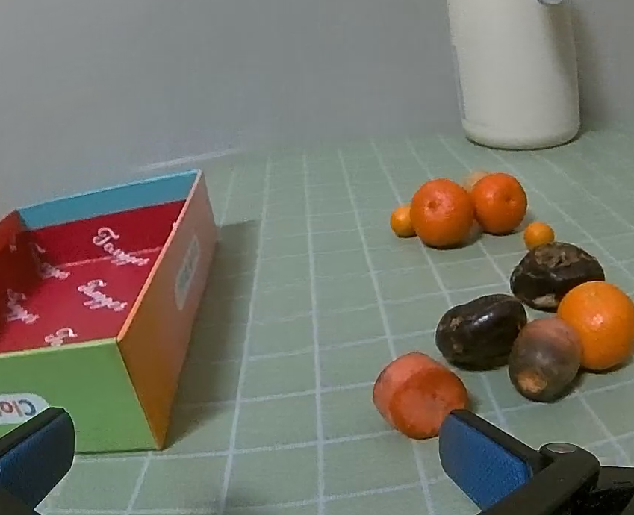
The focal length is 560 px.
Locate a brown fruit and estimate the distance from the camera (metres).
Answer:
[543, 356], 0.211 metres

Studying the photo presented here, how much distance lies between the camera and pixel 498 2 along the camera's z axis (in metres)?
0.47

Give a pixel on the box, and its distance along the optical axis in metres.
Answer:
[36, 316], 0.366 metres

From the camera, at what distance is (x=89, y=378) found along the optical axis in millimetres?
210

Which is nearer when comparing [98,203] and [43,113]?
[98,203]

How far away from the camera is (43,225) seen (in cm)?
43.0

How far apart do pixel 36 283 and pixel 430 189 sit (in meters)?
0.32

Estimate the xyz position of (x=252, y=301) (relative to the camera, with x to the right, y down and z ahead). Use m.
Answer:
(-0.040, 0.028, 0.346)

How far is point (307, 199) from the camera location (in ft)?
1.64

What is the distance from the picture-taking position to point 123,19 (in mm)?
599

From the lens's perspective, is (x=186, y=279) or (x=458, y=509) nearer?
(x=458, y=509)

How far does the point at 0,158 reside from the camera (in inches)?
26.16

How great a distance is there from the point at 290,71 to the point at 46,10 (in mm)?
317

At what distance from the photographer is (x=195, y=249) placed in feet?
1.15

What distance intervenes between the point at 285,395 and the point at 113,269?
22.7 centimetres

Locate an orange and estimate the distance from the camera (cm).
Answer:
(597, 324), 21.9 cm

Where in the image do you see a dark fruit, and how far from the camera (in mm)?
(479, 331), 233 mm

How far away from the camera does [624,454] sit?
18.2cm

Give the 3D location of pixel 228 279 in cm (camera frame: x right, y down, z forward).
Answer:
(-6.1, 1.5, 38.0)

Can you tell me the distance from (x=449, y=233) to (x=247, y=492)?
0.22 metres

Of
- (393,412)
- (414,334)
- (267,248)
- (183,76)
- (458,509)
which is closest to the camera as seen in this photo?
(458,509)
